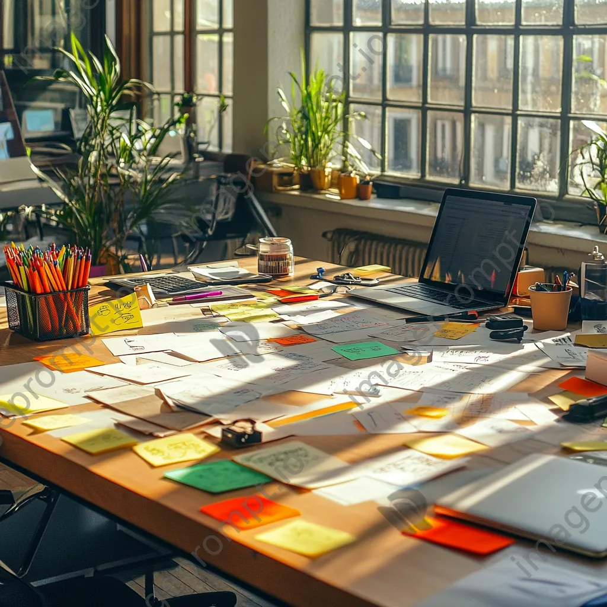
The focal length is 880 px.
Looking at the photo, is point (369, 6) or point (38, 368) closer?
point (38, 368)

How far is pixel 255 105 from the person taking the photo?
5109 mm

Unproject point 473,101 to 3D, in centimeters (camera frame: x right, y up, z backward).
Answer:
(82, 98, -428)

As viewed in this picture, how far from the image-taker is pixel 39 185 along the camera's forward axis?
4293mm

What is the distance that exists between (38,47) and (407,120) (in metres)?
2.79

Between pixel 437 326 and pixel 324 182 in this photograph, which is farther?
pixel 324 182

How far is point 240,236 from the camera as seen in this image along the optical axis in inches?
163

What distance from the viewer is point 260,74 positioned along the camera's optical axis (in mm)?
5012

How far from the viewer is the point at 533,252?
3.83 metres

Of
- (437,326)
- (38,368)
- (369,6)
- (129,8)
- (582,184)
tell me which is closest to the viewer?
(38,368)

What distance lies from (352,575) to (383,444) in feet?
1.37

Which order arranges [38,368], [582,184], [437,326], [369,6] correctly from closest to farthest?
[38,368], [437,326], [582,184], [369,6]

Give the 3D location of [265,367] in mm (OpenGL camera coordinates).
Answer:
(-78, -132, -1812)

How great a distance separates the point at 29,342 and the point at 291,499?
1077 millimetres

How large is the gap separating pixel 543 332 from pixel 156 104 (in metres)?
4.65

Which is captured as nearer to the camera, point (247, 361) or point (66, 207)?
point (247, 361)

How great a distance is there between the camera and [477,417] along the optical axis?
4.99 feet

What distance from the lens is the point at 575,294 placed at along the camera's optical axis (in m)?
2.30

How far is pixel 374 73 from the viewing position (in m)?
4.77

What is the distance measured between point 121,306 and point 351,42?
310cm

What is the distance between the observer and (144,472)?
131 cm

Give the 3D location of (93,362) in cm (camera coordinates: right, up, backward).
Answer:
(-45, -13, -189)

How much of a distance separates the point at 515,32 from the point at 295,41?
146 centimetres
